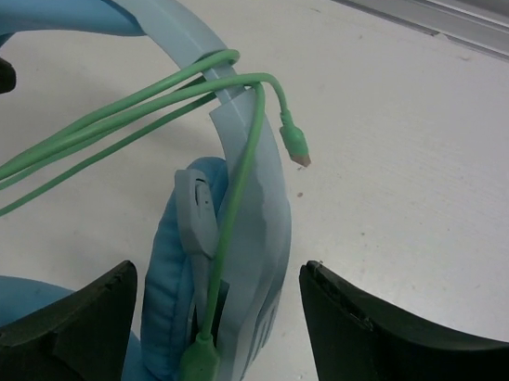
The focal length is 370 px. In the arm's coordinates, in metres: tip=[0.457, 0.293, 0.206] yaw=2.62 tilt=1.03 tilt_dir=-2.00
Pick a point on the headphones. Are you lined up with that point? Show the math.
Headphones: pixel (221, 249)
Going straight down, the gripper lands at: (217, 268)
Offset right in the picture ~ 0.005 m
Offset up in the picture ~ 0.006 m
Picture right, in the arm's axes = (cos(yaw), sin(yaw)) = (cos(2.62), sin(2.62)) = (-0.867, 0.498)
Picture up, in the arm's axes = (-sin(yaw), cos(yaw)) = (-0.498, -0.867)
Move = offset right * picture right + offset up * picture up = 0.005 * (-0.867, 0.498) + 0.006 * (-0.498, -0.867) = (-0.007, -0.003) m
Target = tip + move = (0.457, 0.293) + (-0.007, -0.003) = (0.450, 0.290) m
Distance to move = sqrt((-0.007)**2 + (-0.003)**2) = 0.008 m
Lined up (within 0.02 m)? 0.008 < 0.02, so yes
